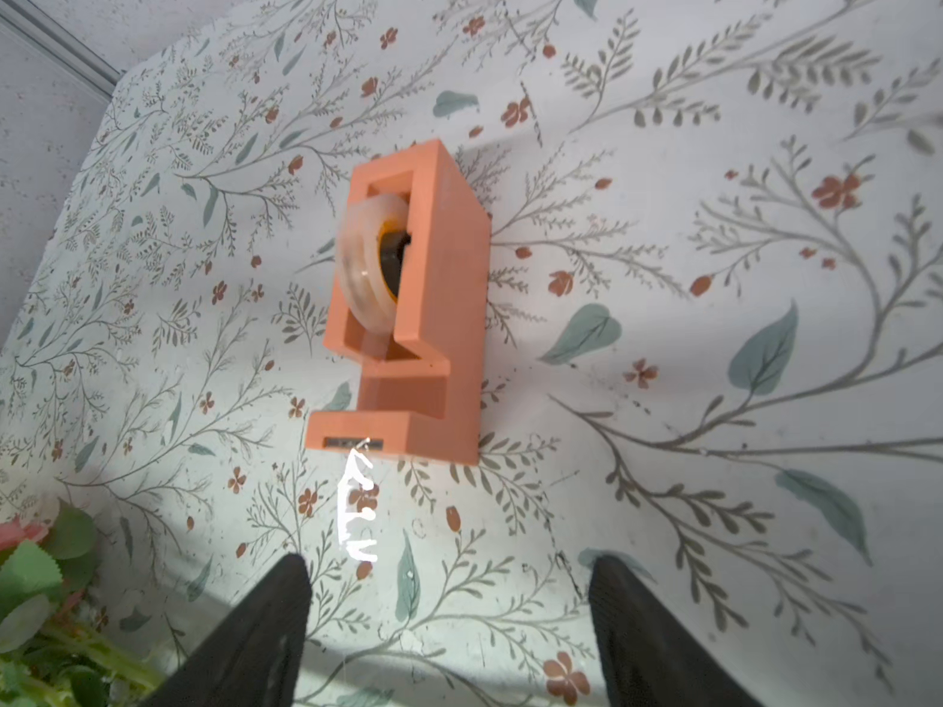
Input: How far to the left or right of where the gripper is pointing is the short loose strip near (345, 508)?
Output: Best guess: 5.3 cm left.
Input: Along the gripper's forward direction, how far do the fingertips have left to the short loose strip near (345, 508)?
Output: Something like 8.0 cm.
